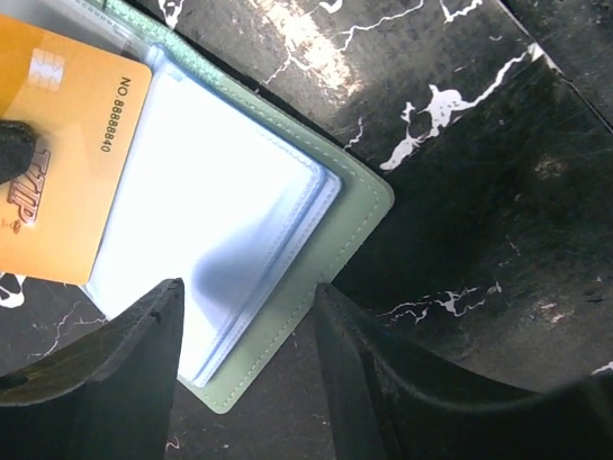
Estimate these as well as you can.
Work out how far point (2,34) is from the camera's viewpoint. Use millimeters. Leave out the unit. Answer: 122
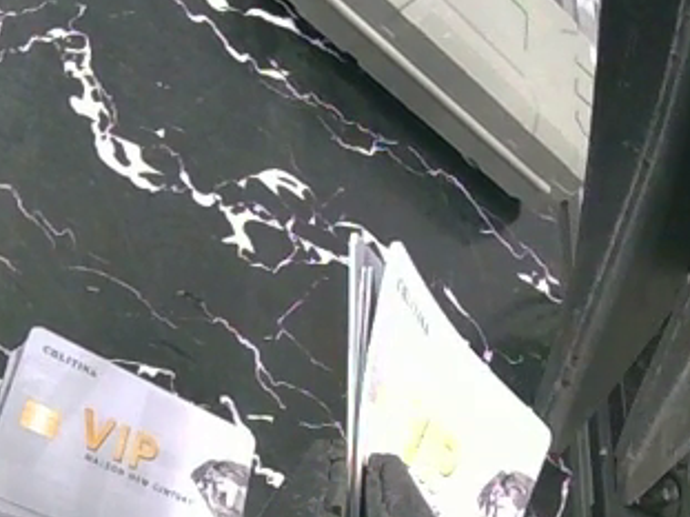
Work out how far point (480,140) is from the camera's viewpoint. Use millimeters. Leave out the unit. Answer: 491
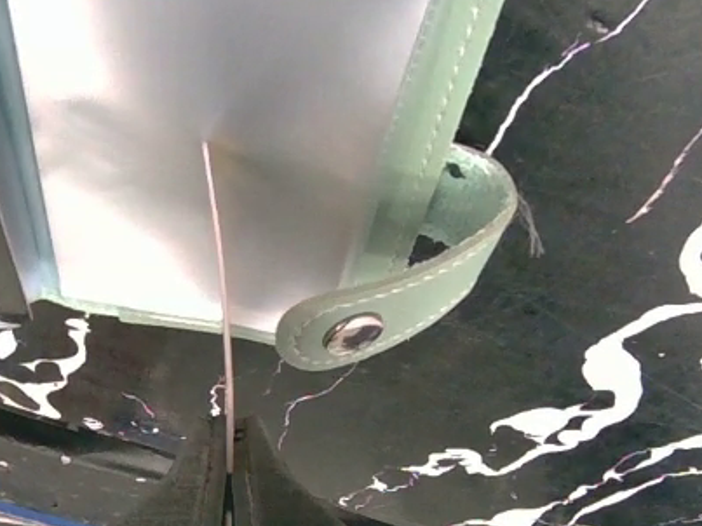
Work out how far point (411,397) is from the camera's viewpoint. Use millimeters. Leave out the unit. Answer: 192
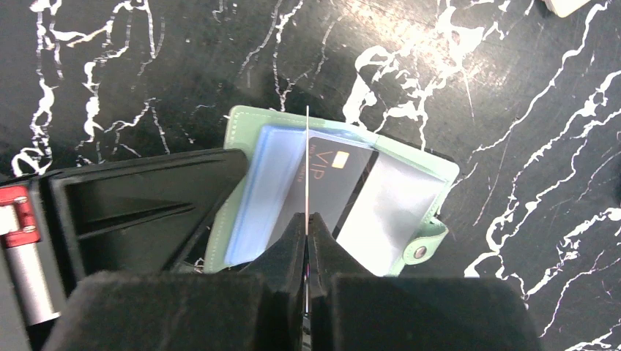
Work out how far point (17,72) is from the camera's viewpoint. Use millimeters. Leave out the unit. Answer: 218
